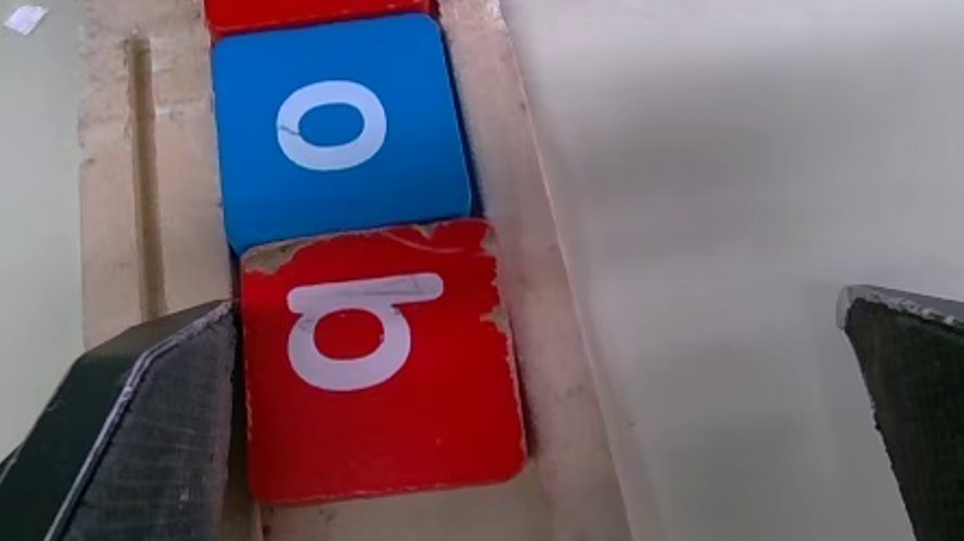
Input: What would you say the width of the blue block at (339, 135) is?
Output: Maybe 30 millimeters.
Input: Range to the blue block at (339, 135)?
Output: It's about 108 millimeters away.
